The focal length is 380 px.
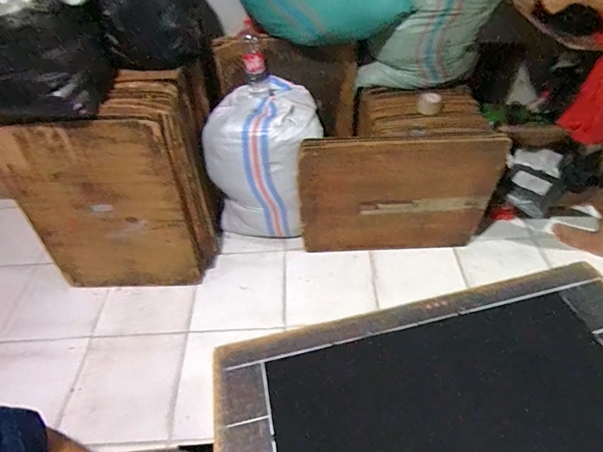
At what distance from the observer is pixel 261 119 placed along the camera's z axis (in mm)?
1461

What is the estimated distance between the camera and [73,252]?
1.654 meters

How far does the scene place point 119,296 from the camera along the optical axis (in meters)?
1.717

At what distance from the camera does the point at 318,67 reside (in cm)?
170.3

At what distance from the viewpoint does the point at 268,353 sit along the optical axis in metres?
0.709

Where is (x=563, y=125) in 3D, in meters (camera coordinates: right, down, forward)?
(1.133, -0.435, 1.592)

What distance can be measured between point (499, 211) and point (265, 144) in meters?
1.201

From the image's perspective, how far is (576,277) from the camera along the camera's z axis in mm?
750

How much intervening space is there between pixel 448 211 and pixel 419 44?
702 millimetres

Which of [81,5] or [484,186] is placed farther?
[484,186]

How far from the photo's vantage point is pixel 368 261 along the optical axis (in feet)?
5.796

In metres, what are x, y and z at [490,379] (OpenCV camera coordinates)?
(0.332, 0.270, 0.652)

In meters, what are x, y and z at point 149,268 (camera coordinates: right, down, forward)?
(-0.675, 0.189, 1.700)

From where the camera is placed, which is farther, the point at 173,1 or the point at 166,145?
the point at 173,1

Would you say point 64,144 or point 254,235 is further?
point 254,235

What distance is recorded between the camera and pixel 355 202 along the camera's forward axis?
5.236 feet

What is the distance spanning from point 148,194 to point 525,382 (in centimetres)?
135.1

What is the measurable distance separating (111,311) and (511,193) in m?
1.903

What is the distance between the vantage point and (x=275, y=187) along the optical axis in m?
1.626

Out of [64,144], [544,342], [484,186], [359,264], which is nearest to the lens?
[544,342]

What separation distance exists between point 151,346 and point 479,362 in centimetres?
132.2

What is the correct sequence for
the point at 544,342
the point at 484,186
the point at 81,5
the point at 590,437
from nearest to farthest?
the point at 590,437
the point at 544,342
the point at 81,5
the point at 484,186

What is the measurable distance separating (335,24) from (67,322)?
170.0cm
